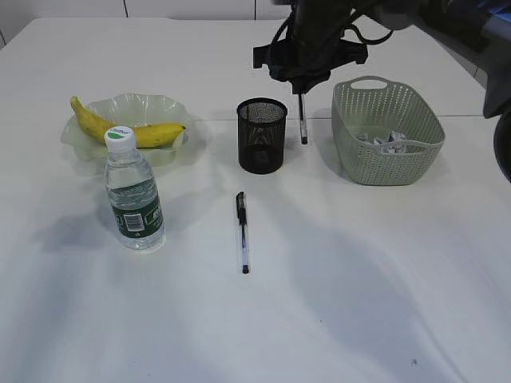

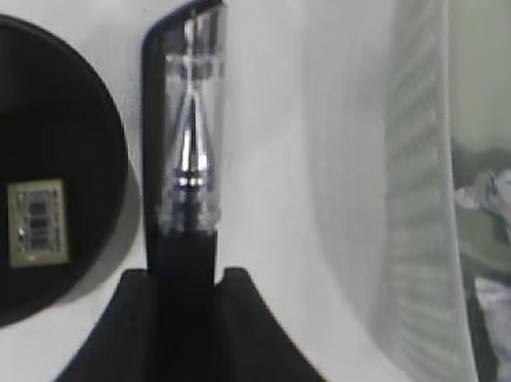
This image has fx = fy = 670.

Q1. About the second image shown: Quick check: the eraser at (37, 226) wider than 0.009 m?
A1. yes

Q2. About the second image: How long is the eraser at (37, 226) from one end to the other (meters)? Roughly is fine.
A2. 0.03 m

